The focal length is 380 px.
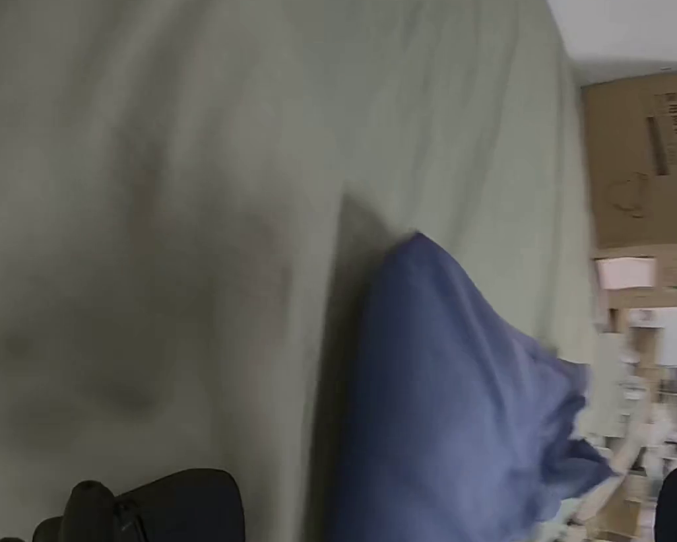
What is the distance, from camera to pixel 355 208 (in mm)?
147

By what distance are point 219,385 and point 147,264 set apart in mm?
37

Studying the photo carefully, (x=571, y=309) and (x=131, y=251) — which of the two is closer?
(x=131, y=251)

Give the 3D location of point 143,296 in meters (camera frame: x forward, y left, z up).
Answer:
(0.088, 0.049, -0.005)

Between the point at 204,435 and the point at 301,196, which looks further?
the point at 301,196

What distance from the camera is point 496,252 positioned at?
251 mm

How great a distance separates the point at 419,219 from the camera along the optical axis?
0.18 metres

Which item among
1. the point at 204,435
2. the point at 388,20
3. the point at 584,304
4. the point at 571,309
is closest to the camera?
the point at 204,435

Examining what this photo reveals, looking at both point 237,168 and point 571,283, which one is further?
point 571,283

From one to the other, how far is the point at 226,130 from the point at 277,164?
2.1 centimetres

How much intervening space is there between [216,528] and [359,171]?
5.15 inches

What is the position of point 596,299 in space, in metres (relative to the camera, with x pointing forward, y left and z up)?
(0.745, -0.609, -0.063)

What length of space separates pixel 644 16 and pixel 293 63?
1.12m

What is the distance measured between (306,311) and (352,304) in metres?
0.02

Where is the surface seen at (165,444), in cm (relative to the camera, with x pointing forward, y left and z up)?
(8.5, 4.7, -4.2)

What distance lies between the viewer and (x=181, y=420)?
9.0 centimetres

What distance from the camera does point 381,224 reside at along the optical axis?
15.9cm

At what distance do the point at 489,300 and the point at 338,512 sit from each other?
171 millimetres

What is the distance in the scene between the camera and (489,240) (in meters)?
0.24

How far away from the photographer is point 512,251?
10.90 inches

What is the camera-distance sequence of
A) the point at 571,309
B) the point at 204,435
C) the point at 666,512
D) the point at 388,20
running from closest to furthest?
the point at 666,512
the point at 204,435
the point at 388,20
the point at 571,309

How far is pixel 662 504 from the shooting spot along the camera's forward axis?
52 mm

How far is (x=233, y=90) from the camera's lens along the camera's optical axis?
11.1 cm
